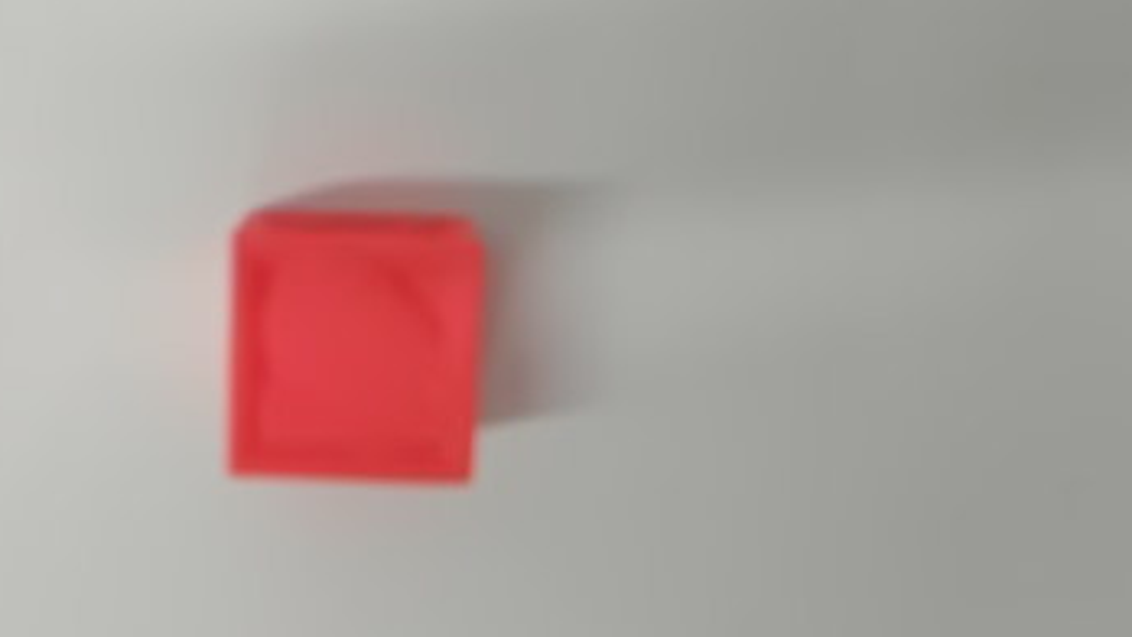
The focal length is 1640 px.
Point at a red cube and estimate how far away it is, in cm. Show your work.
Pixel: (356, 359)
Edges: (235, 342), (479, 350)
Size in pixels = sqrt((479 - 235)^2 + (350 - 342)^2) = 244 px
Physical size ≈ 5.2 cm
Depth = focal length * physical size / size in pixels = 1640 * 5.2 / 244 = 35.0 cm
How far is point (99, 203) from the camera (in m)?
0.397
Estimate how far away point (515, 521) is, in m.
0.418
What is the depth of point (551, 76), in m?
0.387
